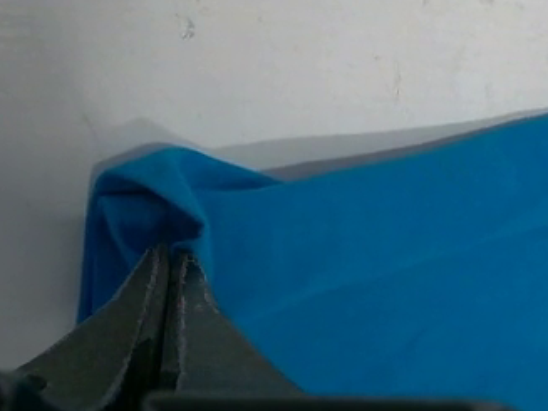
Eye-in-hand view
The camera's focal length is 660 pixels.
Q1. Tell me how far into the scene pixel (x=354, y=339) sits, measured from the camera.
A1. About 8.9 inches

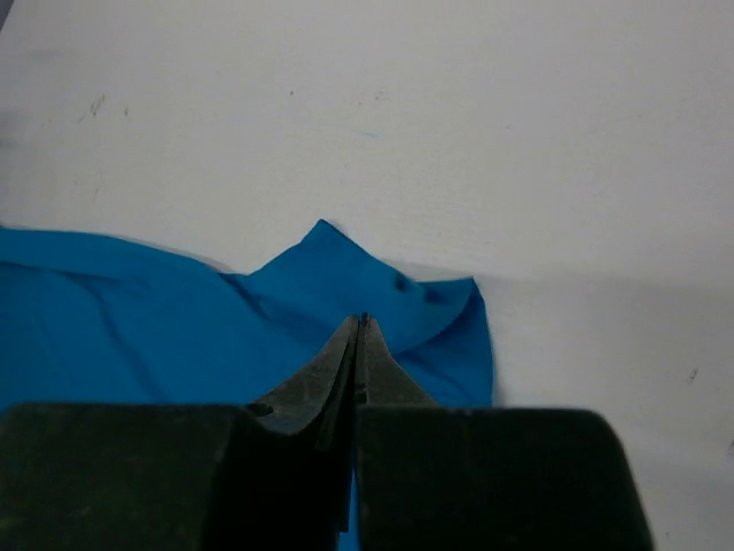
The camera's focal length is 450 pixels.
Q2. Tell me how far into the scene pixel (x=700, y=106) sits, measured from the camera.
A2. About 10.6 inches

